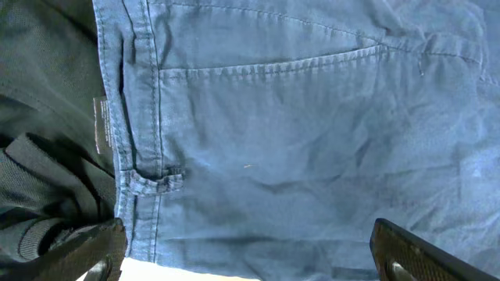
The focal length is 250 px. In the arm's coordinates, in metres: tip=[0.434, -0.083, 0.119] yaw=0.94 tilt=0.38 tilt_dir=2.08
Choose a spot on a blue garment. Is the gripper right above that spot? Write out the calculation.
Blue garment: pixel (305, 109)
Spot straight below the gripper: (225, 164)
Offset right in the picture ≈ 0.069 m
Offset up in the picture ≈ 0.046 m
Picture right, in the arm's axes = (cos(yaw), sin(yaw)) = (cos(0.94), sin(0.94)) = (0.590, 0.808)
Picture up, in the arm's axes = (-sin(yaw), cos(yaw)) = (-0.808, 0.590)
Move = offset right * picture right + offset up * picture up = 0.069 * (0.590, 0.808) + 0.046 * (-0.808, 0.590) = (0.004, 0.083) m
Goal = tip + move = (0.434, -0.083) + (0.004, 0.083) = (0.438, 0.000) m
Length of the move = sqrt(0.004^2 + 0.083^2) = 0.083 m
Lined up (within 0.02 m)? 0.083 >= 0.02, so no
